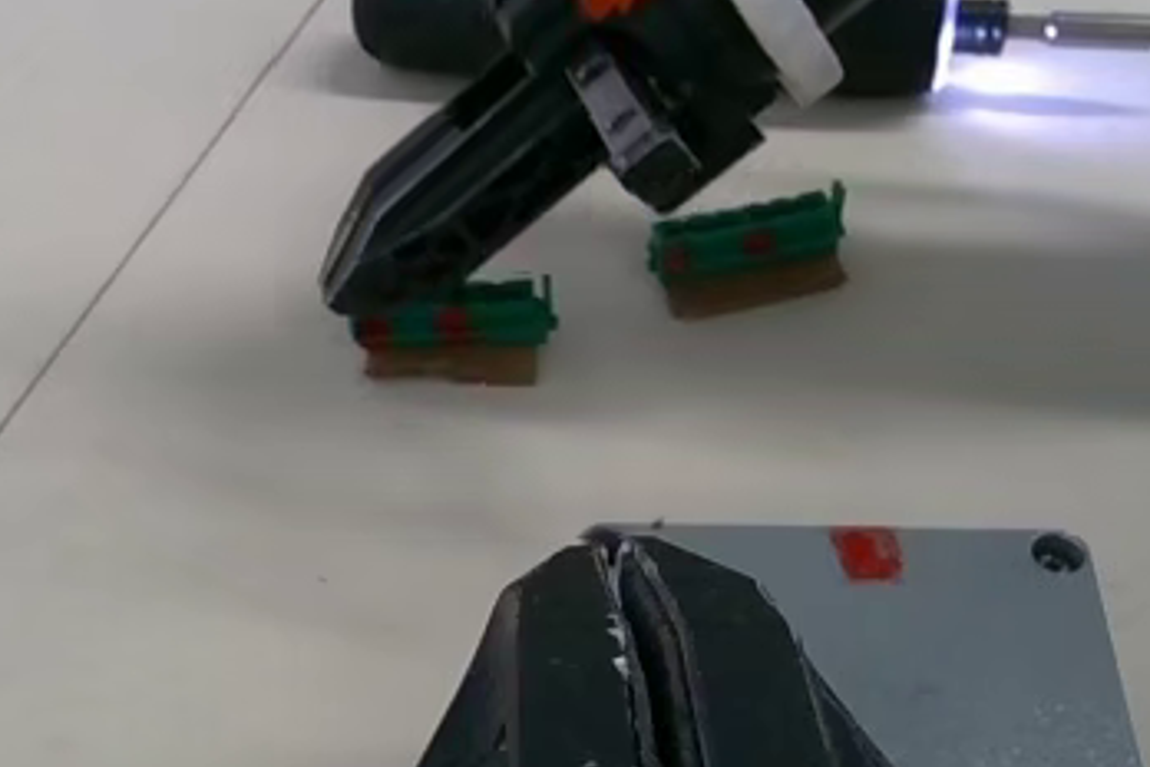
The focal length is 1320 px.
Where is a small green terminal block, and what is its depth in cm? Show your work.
Position in the image: (480, 335)
Edge pixels: (359, 340), (550, 331)
Size in the image = sqrt((550 - 359)^2 + (340 - 331)^2) = 191 px
Actual size: about 4.6 cm
Distance from the camera = focal length * actual size / size in the image = 1320 * 4.6 / 191 = 31.8 cm
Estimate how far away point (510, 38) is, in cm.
26.6
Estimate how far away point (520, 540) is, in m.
0.271
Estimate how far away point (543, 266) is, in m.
0.332
